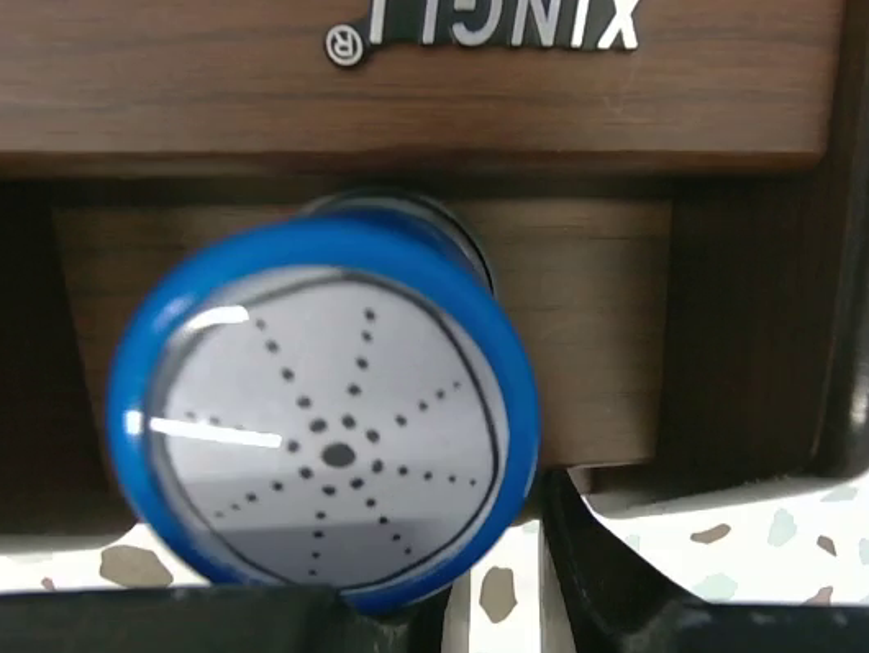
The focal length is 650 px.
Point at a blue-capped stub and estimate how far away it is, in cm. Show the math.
Position in the image: (325, 399)
Opposite edges: (123, 485), (523, 352)
Apparent span = sqrt((523 - 123)^2 + (485 - 352)^2) = 422 px
Real span ≈ 4.1 cm
Depth = focal length * real span / apparent span = 650 * 4.1 / 422 = 6.3 cm
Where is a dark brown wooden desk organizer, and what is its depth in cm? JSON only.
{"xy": [700, 207], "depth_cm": 9.1}
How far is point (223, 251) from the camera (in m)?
0.057
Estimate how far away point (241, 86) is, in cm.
5.6
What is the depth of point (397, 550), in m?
0.066
